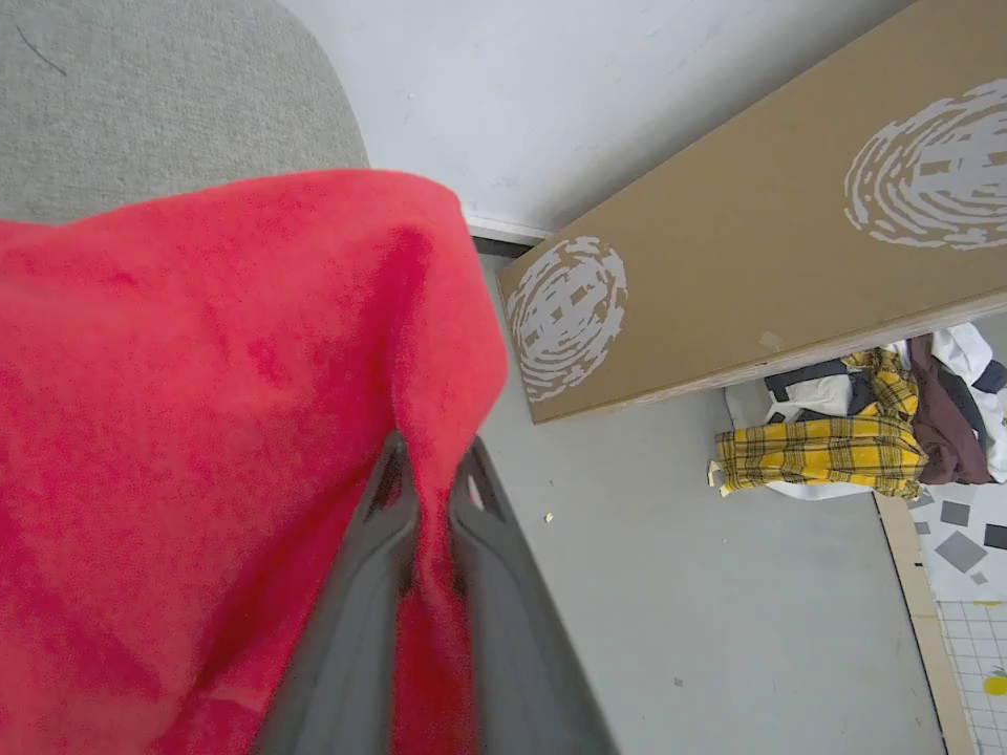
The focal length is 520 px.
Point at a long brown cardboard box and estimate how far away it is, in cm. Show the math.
Location: (815, 209)
Edges: (785, 84), (856, 348)
Size in pixels = √((856 − 785)² + (348 − 84)²) = 273 px
Actual size ≈ 23.5 cm
Distance from the camera = focal length × actual size / size in pixels = 520 × 23.5 / 273 = 44.8 cm
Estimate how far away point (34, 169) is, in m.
0.156
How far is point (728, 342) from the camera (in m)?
0.496
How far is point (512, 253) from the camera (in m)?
0.758
